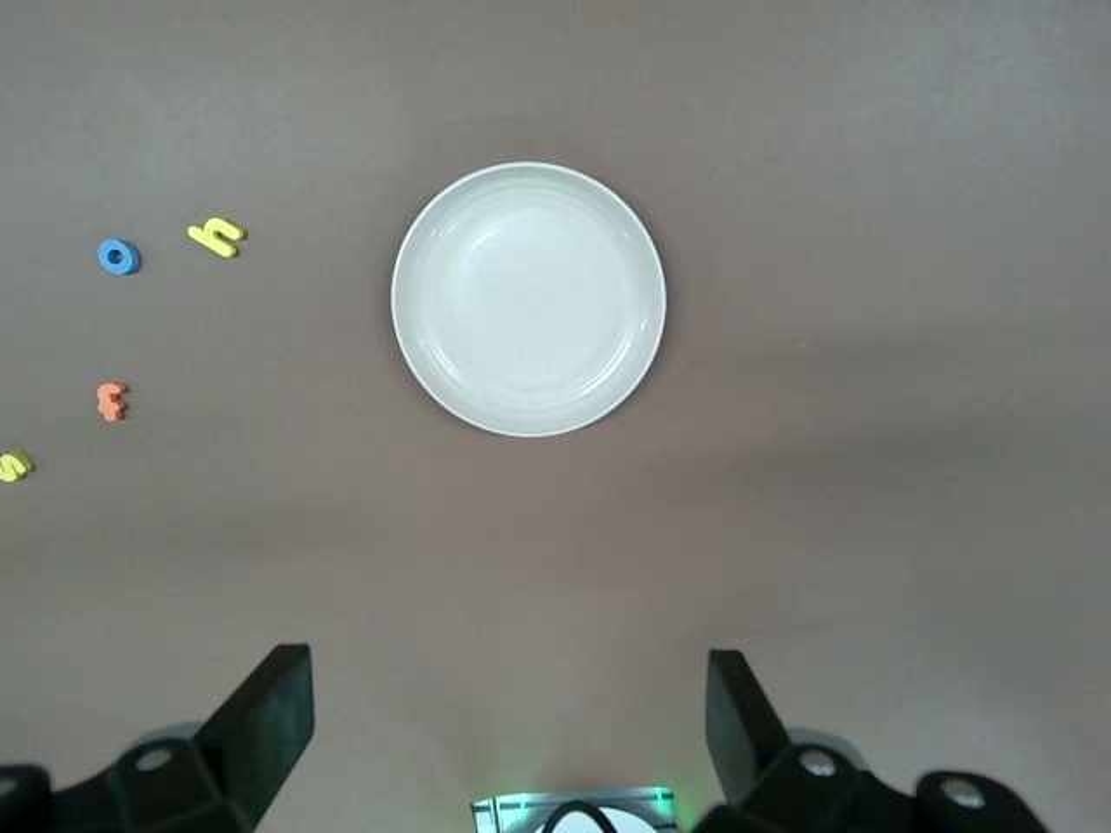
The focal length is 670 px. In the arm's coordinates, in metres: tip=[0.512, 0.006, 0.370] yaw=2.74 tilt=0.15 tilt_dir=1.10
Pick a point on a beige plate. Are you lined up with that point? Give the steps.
Beige plate: pixel (526, 299)
Spot straight below the gripper: (545, 368)
Offset right in the image ~ -0.013 m
Offset up in the image ~ 0.053 m
Image right, in the arm's axes = (cos(yaw), sin(yaw)) = (cos(2.74), sin(2.74)) = (-0.920, 0.391)
Image up, in the arm's axes = (-sin(yaw), cos(yaw)) = (-0.391, -0.920)
Move = offset right * image right + offset up * image up = -0.013 * (-0.920, 0.391) + 0.053 * (-0.391, -0.920) = (-0.009, -0.054) m
Goal = tip + move = (0.512, 0.006) + (-0.009, -0.054) = (0.503, -0.048) m
Distance to move = sqrt((-0.009)**2 + (-0.054)**2) = 0.055 m
Lined up (within 0.02 m)? 0.055 >= 0.02, so no
